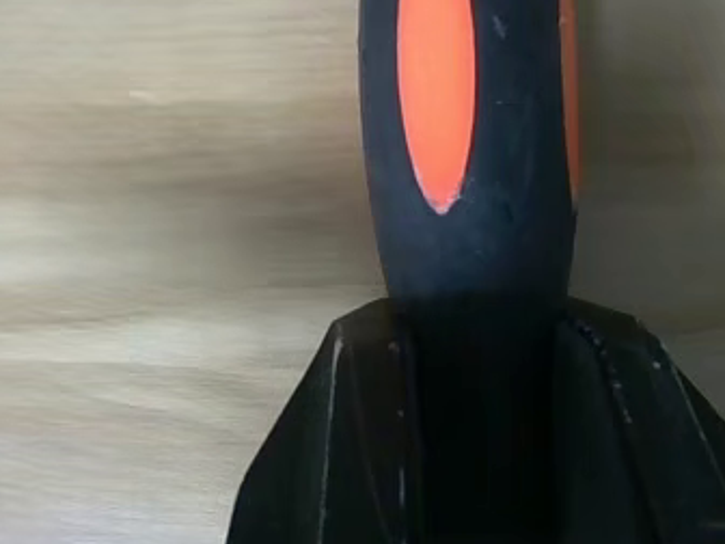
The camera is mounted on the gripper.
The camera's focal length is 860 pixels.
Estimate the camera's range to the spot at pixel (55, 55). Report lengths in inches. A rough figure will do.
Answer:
Somewhere near 5 in.
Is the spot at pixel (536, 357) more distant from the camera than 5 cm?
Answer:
yes
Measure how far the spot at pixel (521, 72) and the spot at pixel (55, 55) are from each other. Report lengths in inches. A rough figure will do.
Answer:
My estimate is 3 in.
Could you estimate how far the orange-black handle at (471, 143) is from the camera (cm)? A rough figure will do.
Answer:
About 8 cm from the camera.
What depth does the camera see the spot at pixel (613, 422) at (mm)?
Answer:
Looks like 72 mm.
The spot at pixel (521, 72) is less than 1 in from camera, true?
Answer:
no
